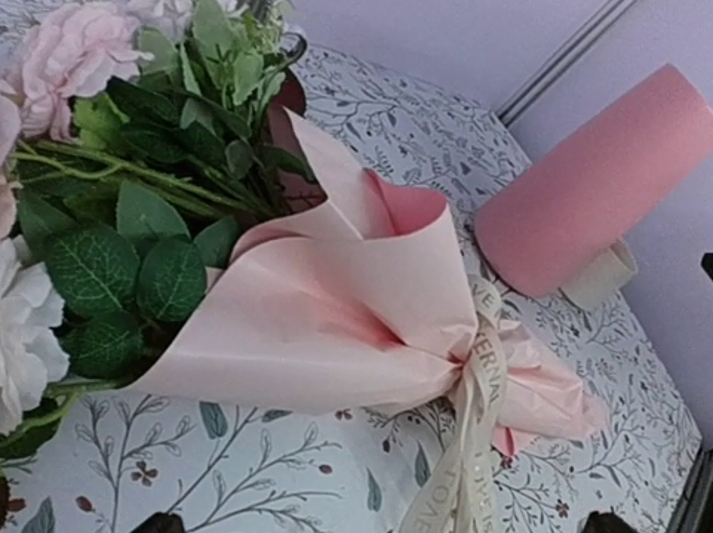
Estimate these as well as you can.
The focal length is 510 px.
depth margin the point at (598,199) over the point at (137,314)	22.2 cm.
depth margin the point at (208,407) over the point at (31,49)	7.9 cm.
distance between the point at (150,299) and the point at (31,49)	12.0 cm.
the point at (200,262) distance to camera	21.5 cm.
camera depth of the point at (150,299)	19.9 cm.
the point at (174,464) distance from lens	21.8 cm.
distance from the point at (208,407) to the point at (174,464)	3.8 cm.
